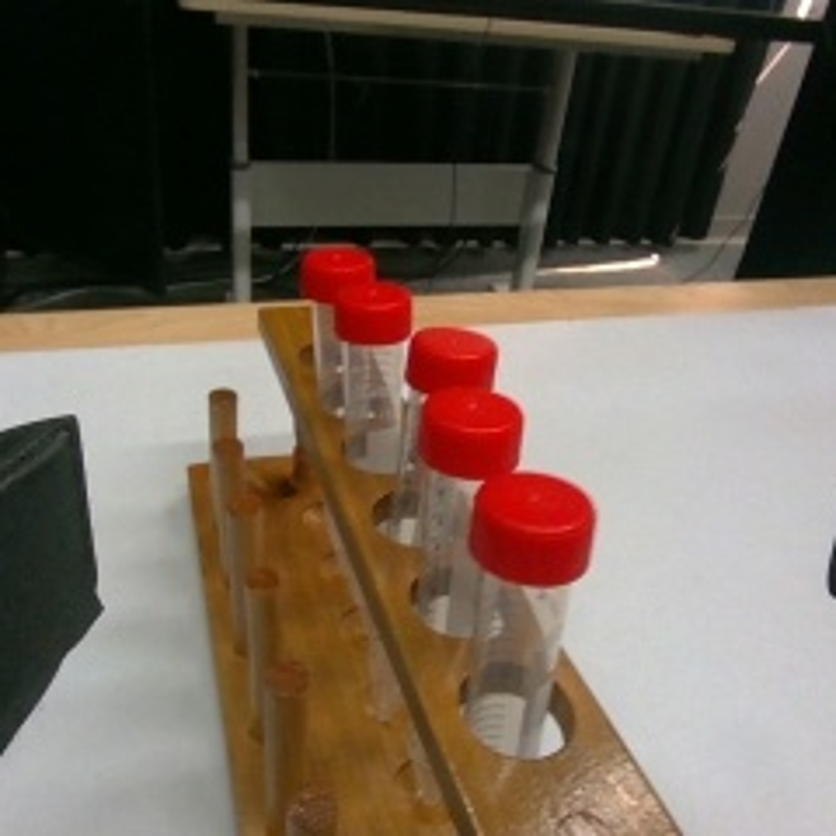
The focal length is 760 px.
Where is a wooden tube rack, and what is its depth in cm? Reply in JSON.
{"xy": [576, 792], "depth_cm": 13.4}
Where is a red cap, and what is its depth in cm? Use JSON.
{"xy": [531, 538], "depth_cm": 12.1}
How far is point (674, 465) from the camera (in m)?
0.384
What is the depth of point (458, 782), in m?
0.134
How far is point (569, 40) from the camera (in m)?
1.283
